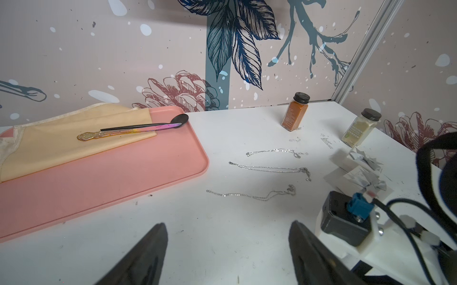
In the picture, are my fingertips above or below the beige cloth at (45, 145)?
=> Below
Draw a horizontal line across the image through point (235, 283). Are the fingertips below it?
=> No
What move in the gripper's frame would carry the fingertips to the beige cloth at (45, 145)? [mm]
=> Left by 369 millimeters, then down by 70 millimeters, then forward by 222 millimeters
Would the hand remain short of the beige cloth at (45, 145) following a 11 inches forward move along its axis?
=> No
